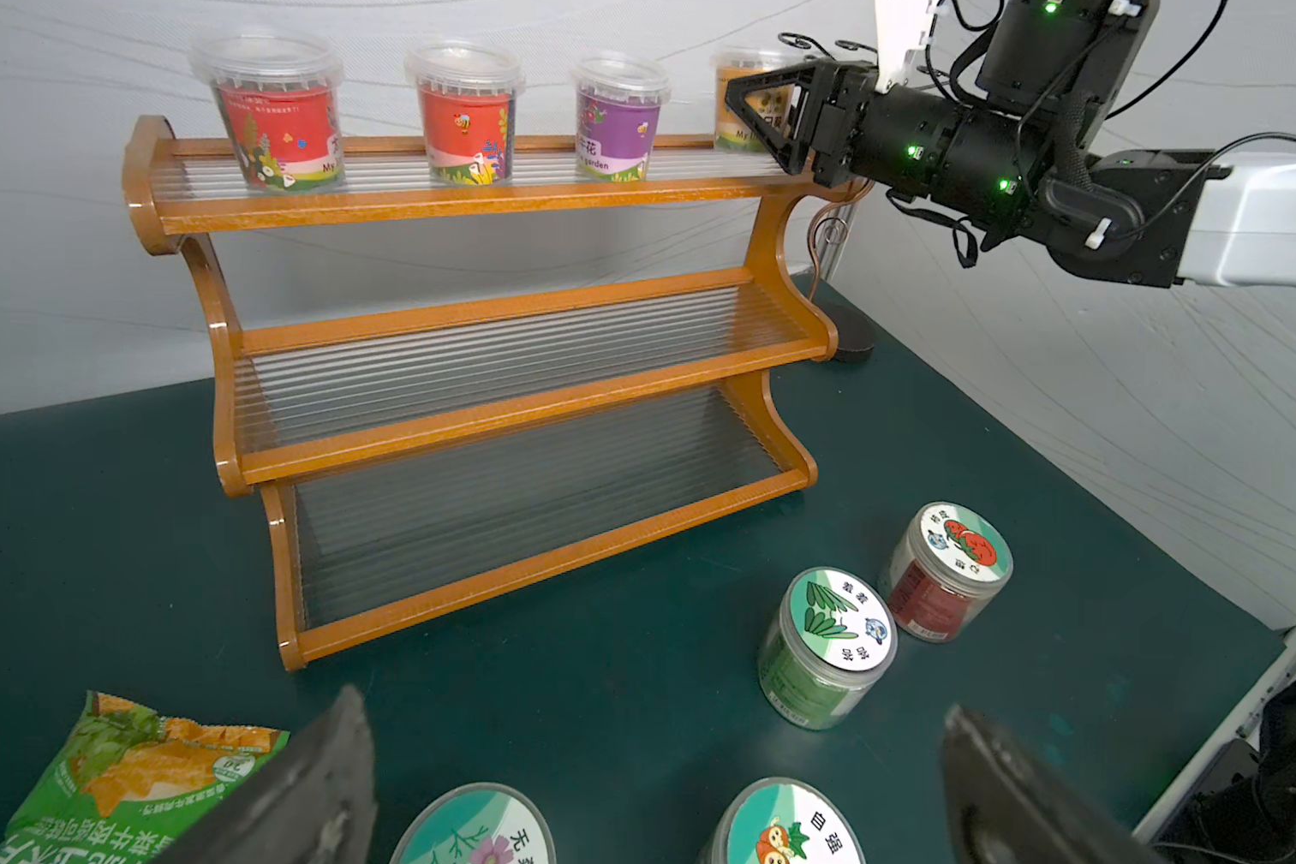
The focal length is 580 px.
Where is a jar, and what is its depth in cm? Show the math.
Position in the image: (831, 639)
Endpoints: (781, 713), (866, 585)
Apparent span = √((866 - 781)² + (713 - 585)²) = 154 px
True span ≈ 11.3 cm
Depth = focal length · true span / apparent span = 580 · 11.3 / 154 = 42.6 cm
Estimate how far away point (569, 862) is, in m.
0.36
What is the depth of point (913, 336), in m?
0.91
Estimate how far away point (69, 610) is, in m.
0.42
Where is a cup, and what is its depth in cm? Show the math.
Position in the image: (619, 82)
Endpoints: (577, 116), (659, 116)
Apparent span = 659 - 577 = 82 px
True span ≈ 5.4 cm
Depth = focal length · true span / apparent span = 580 · 5.4 / 82 = 38.2 cm
